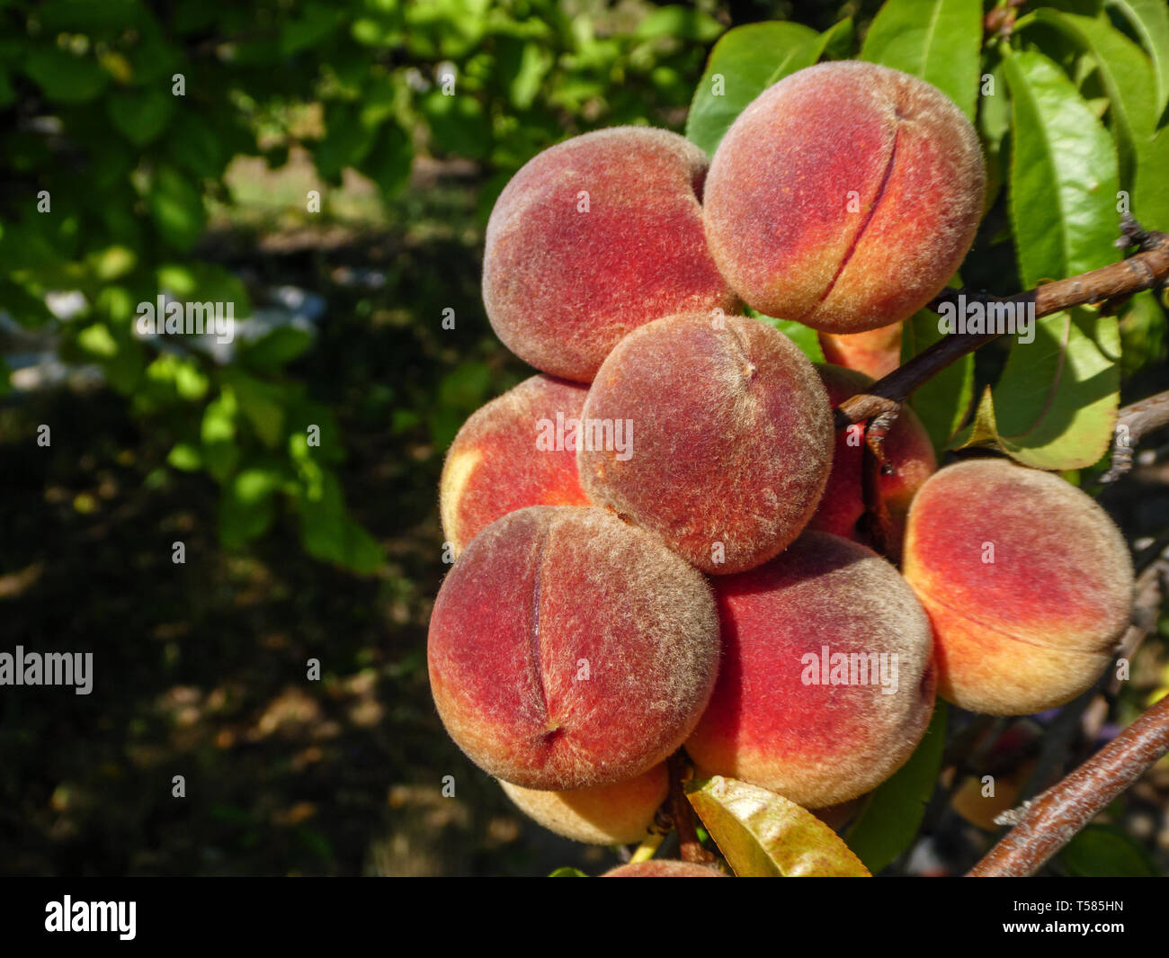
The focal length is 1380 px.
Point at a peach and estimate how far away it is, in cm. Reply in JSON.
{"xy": [569, 649], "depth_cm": 28.1}
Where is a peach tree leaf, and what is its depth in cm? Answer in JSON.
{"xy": [1057, 174], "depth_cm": 35.4}
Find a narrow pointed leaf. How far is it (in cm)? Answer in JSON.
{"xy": [768, 832], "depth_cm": 28.7}
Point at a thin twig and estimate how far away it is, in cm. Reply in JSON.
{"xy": [684, 813], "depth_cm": 31.7}
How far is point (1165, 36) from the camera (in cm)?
36.8
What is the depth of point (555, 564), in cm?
28.8
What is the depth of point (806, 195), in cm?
29.4
